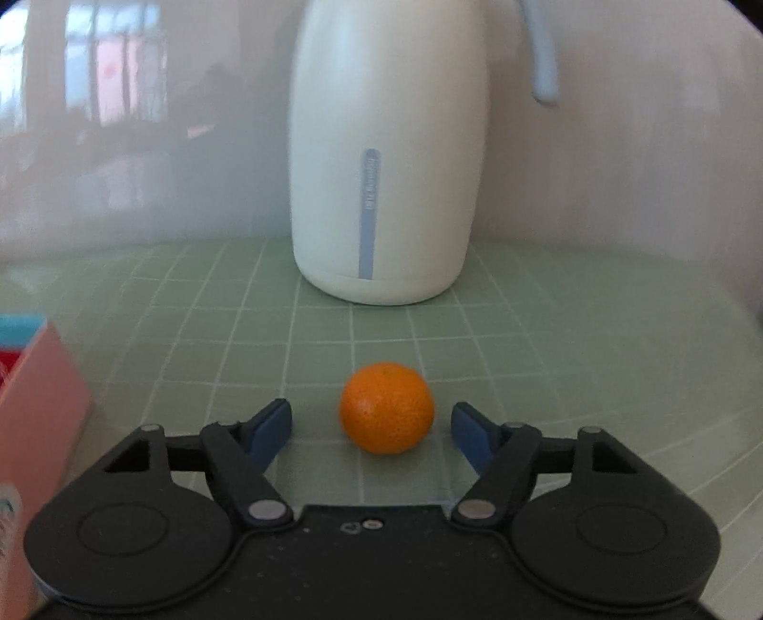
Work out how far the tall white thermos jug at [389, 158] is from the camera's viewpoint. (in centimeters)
Its depth is about 18.5 centimeters.

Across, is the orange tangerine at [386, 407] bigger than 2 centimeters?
Yes.

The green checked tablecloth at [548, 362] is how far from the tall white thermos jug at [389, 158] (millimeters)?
My estimate is 153 millimeters.

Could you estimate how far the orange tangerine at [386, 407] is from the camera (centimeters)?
Looks like 13.6 centimeters.

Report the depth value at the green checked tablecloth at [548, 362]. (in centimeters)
Around 19.7 centimeters.

